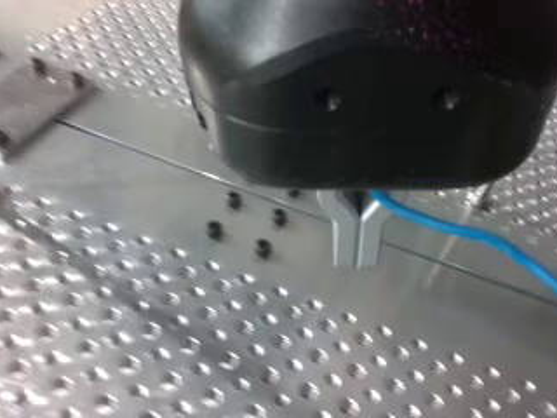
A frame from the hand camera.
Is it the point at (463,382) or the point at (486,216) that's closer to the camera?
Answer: the point at (463,382)
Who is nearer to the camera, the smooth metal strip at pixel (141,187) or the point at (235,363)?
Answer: the point at (235,363)
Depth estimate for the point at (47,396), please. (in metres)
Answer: 0.228 meters
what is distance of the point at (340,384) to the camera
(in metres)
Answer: 0.255 meters
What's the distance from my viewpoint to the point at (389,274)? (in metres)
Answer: 0.316 meters
